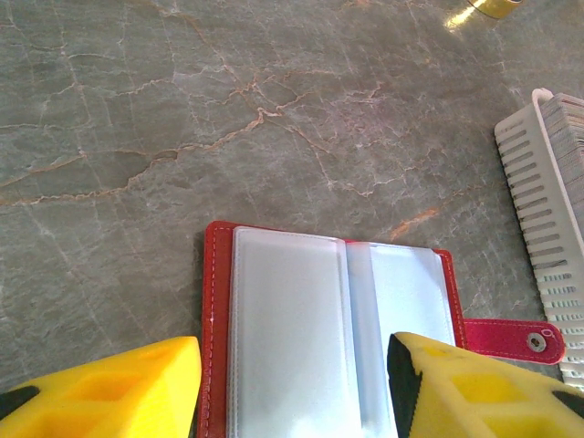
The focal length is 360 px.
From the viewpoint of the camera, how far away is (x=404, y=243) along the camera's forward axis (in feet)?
0.71

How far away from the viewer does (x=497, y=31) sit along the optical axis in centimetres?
39.2

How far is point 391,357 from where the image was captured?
88 millimetres

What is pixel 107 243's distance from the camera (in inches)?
5.29

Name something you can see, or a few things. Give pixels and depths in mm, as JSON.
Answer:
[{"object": "card holder", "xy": [328, 328], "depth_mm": 158}]

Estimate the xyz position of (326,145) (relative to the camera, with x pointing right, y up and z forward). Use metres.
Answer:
(0.022, 0.043, 0.207)

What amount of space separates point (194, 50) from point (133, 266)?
0.11 meters

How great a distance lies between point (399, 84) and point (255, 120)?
5.32 inches

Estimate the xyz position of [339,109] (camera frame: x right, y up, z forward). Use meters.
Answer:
(0.032, 0.068, 0.222)

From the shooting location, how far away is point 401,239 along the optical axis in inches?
8.54

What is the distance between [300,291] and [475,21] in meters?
0.37

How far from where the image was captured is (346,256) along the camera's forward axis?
0.578 ft

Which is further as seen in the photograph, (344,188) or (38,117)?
(344,188)

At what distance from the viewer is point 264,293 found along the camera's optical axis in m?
0.15

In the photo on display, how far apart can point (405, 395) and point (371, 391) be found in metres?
0.10

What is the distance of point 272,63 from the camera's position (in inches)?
8.04

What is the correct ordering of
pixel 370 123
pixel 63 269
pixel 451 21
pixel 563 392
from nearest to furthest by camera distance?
pixel 563 392 → pixel 63 269 → pixel 370 123 → pixel 451 21

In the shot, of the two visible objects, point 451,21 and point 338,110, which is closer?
point 338,110
